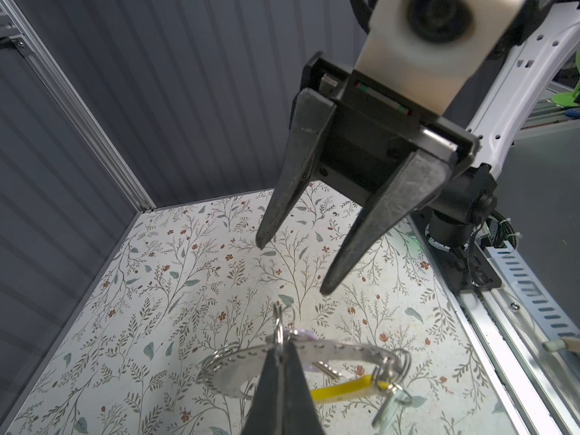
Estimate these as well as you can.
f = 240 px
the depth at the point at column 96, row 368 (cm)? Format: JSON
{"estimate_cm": 40.9}
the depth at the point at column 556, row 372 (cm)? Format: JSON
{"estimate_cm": 30.3}
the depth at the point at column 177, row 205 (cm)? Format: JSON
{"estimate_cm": 71.8}
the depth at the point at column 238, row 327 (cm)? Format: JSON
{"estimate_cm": 41.5}
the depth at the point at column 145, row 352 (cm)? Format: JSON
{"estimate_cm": 41.4}
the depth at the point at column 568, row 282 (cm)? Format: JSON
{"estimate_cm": 37.2}
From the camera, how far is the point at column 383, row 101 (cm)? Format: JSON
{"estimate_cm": 13.1}
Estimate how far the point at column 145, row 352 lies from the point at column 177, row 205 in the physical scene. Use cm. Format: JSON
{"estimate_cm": 40.4}
